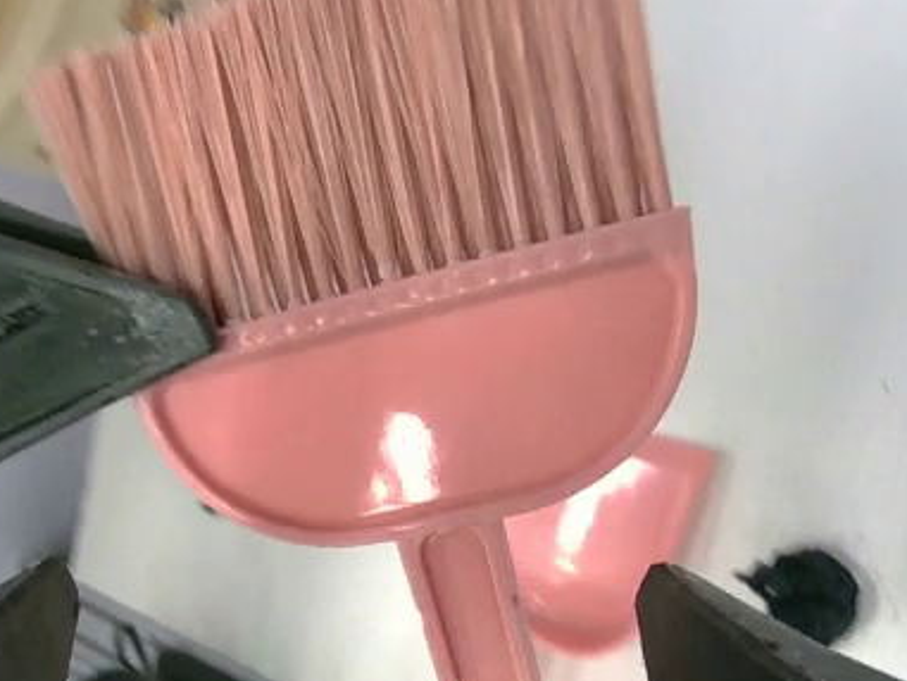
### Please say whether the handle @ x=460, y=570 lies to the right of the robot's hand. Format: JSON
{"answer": true}

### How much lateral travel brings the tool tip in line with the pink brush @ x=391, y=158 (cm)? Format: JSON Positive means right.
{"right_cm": 0.6}

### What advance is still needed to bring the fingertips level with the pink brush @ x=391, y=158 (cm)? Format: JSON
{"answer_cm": 7.8}

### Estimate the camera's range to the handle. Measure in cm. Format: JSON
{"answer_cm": 20.1}

